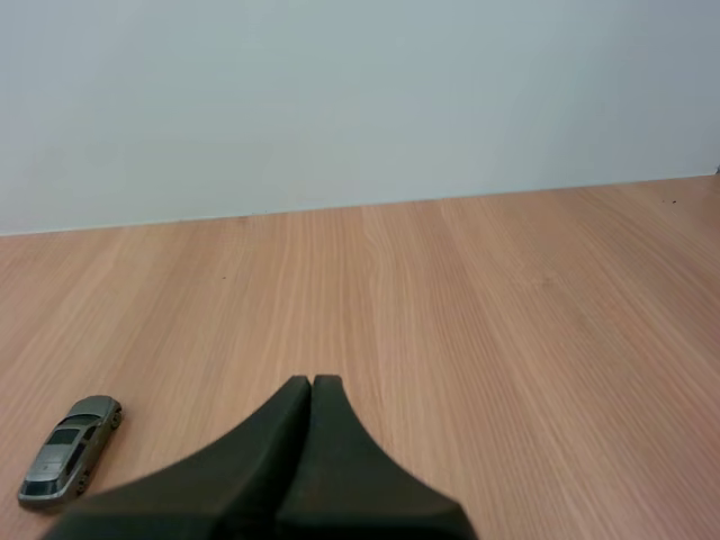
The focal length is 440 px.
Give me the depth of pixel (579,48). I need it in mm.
409
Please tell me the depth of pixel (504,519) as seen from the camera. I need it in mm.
206
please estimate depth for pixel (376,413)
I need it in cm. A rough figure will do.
26
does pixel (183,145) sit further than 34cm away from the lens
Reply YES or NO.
YES
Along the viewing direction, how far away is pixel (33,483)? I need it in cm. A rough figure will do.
22
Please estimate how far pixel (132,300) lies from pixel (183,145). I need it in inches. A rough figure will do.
7
